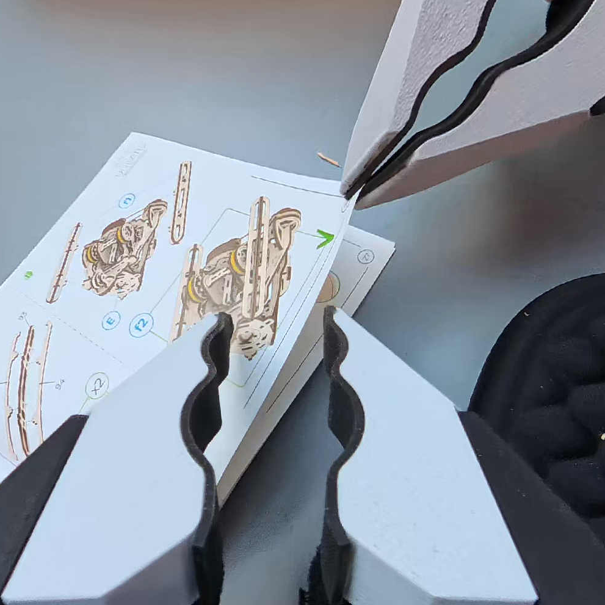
- The surface at (158, 152) further away than the surface at (338, 400)?
= yes
- Work out how far the surface at (199, 268) is from the camera's viewpoint. Give it in mm. Leave out the unit.
= 191
- Distance of the surface at (118, 483) from the lens in mm? Leave out the unit.
= 75
- Which one's nearer, the surface at (350, 12) or the surface at (380, 398)?
= surface at (380, 398)
- In three-dimensional space, how far apart are the surface at (199, 268) and the surface at (380, 398) in mm? Leave out the unit.
= 113
- what depth is the surface at (79, 193) at
Give it in mm. Leave out the unit.
= 238
